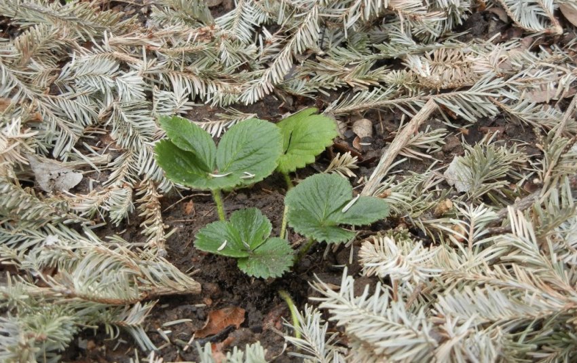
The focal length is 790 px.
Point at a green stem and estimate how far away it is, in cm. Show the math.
Position in the image: (286, 207)
Edges: (282, 238), (288, 173)
Size in the image = √((288 − 282)² + (238 − 173)²) = 65 px
Real size ≈ 4.5 cm
Depth = focal length × real size ÷ size in the image = 790 × 4.5 ÷ 65 = 54.7 cm
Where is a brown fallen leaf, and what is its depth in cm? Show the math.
Position in the image: (221, 321)
Edges: (194, 334), (244, 310)
Size in the image = √((244 − 194)² + (334 − 310)²) = 55 px
Real size ≈ 3.4 cm
Depth = focal length × real size ÷ size in the image = 790 × 3.4 ÷ 55 = 48.8 cm
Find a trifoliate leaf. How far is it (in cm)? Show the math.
Position in the image: (222, 160)
Edges: (156, 155), (280, 152)
Size in the image = √((280 − 156)² + (155 − 152)²) = 124 px
Real size ≈ 8.0 cm
Depth = focal length × real size ÷ size in the image = 790 × 8.0 ÷ 124 = 51.0 cm
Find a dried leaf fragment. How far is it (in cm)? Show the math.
Position in the image: (53, 175)
Edges: (28, 160), (76, 185)
Size in the image = √((76 − 28)² + (185 − 160)²) = 54 px
Real size ≈ 3.7 cm
Depth = focal length × real size ÷ size in the image = 790 × 3.7 ÷ 54 = 54.1 cm
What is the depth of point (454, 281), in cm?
45.5
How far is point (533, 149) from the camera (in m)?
0.57
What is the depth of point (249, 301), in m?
0.50
